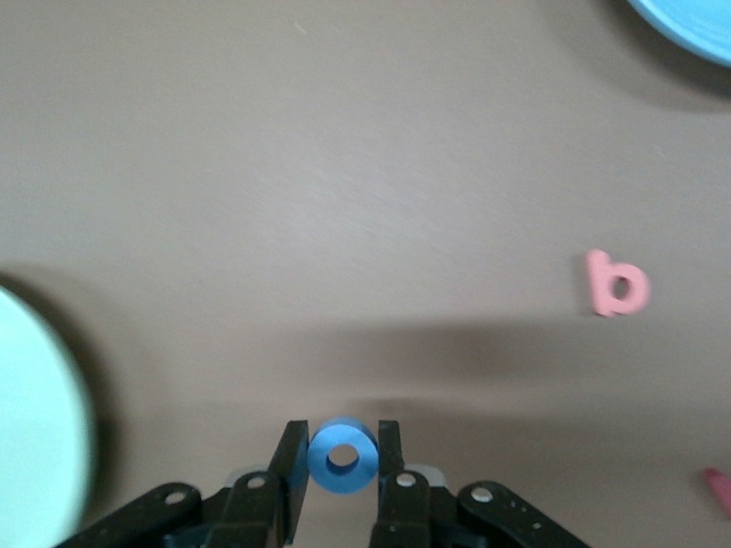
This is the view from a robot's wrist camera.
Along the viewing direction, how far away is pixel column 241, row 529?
9.0 centimeters
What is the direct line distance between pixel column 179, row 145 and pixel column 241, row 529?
20.9 centimeters
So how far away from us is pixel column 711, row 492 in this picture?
21.8 centimeters
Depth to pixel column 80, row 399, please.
22.3 centimeters
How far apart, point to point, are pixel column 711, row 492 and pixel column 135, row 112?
35.8 centimeters
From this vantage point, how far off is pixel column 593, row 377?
22.2 centimeters
